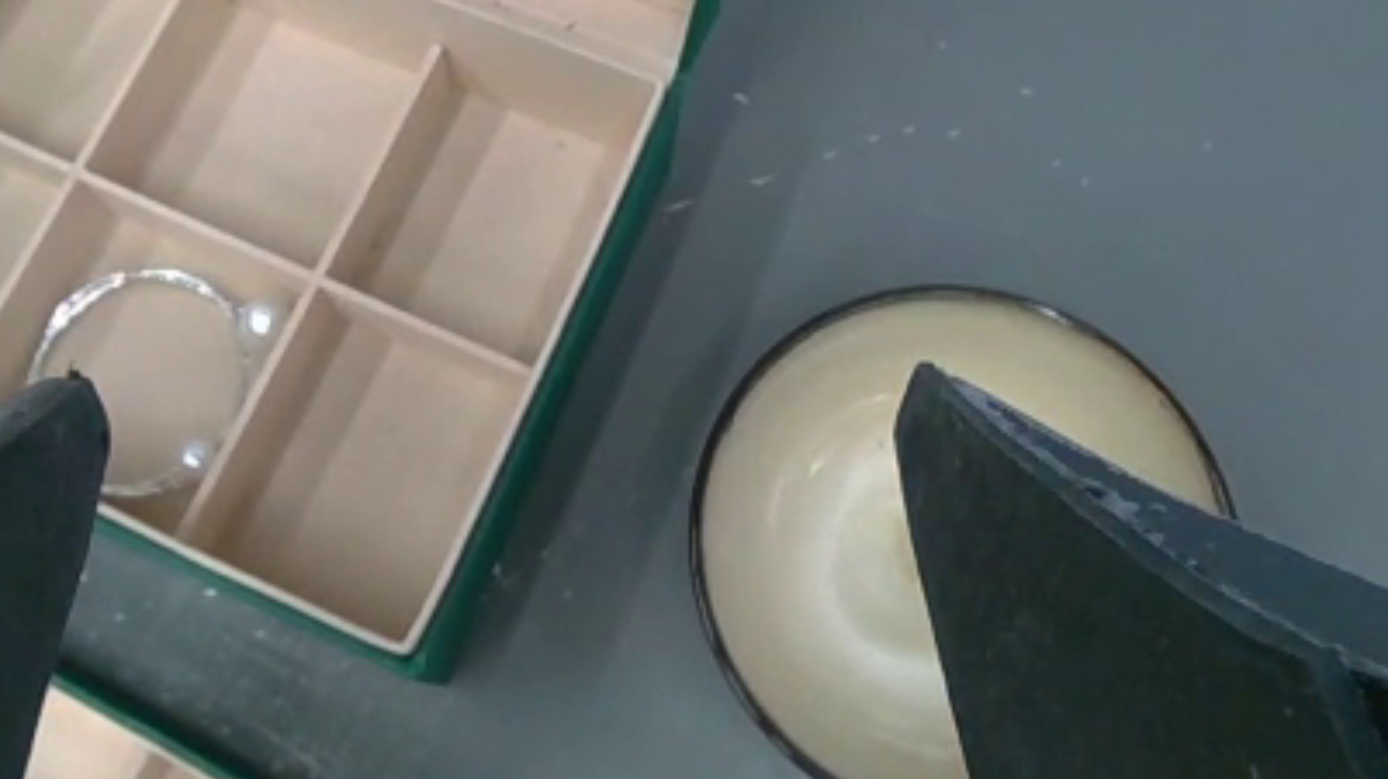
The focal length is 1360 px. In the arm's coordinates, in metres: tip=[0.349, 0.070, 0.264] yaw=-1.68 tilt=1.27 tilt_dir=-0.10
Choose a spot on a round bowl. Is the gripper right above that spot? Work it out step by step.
Round bowl: at (804, 569)
Where the gripper would land: (529, 645)
Offset right in the image ≈ 0.075 m
Offset up in the image ≈ 0.017 m
Image right, in the arm's axes = (cos(yaw), sin(yaw)) = (cos(-1.68), sin(-1.68)) = (-0.109, -0.994)
Image up, in the arm's axes = (-sin(yaw), cos(yaw)) = (0.994, -0.109)
Move = offset right × image right + offset up × image up = 0.075 × (-0.109, -0.994) + 0.017 × (0.994, -0.109) = (0.009, -0.076) m
Goal = tip + move = (0.349, 0.070) + (0.009, -0.076) = (0.358, -0.006) m
Distance to move = √(0.009² + (-0.076)²) = 0.077 m
Lined up (within 0.02 m)? 0.077 ≥ 0.02, so no
